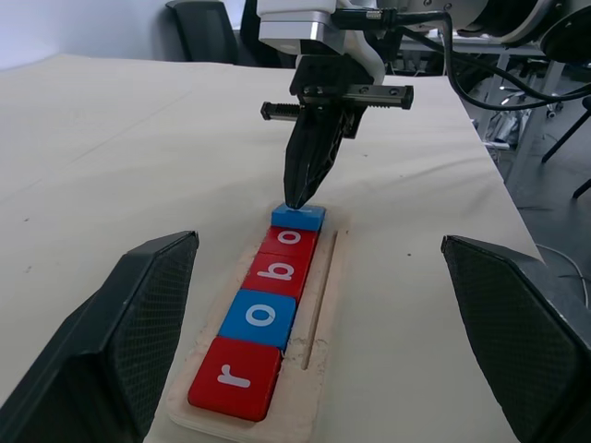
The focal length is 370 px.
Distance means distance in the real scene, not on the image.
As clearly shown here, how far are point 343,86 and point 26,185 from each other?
0.278 metres

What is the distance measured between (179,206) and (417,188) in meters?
0.201

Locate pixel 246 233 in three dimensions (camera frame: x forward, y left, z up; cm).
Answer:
(25.0, 3.5, -0.7)

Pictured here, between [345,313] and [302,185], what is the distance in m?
0.085

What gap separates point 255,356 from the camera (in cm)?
15.2

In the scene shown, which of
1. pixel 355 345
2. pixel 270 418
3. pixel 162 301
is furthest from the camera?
pixel 355 345

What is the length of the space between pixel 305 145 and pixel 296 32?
0.067 metres

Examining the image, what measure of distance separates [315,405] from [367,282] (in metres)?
0.090

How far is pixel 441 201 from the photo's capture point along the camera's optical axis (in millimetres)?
302

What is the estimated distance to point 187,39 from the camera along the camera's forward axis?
3.514 feet

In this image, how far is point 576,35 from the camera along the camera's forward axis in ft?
0.835

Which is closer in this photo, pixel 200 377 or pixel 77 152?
pixel 200 377

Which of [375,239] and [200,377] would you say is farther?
[375,239]

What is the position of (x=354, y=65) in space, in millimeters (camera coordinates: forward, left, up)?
(233, -37, 101)

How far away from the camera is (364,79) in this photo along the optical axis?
241 millimetres

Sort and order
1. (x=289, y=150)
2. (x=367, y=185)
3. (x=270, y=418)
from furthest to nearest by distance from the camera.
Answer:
(x=367, y=185)
(x=289, y=150)
(x=270, y=418)

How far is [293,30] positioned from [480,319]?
6.88 inches

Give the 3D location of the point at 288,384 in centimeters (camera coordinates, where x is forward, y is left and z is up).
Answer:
(14.9, 0.3, -6.6)

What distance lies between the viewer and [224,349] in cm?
15.5

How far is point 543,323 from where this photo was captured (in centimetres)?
6.4

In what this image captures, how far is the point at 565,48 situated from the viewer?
10.34 inches

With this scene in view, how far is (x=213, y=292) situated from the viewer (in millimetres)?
208

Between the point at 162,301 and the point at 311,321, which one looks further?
the point at 311,321
